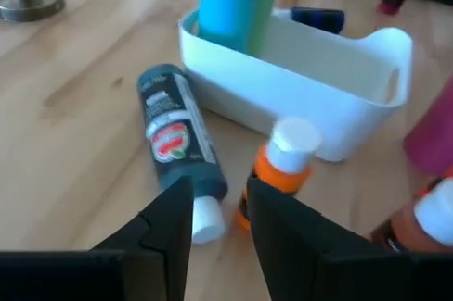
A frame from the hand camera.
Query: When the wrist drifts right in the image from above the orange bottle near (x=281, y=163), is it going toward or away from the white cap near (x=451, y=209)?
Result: Toward.
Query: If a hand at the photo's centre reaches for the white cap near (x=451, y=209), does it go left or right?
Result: Right.
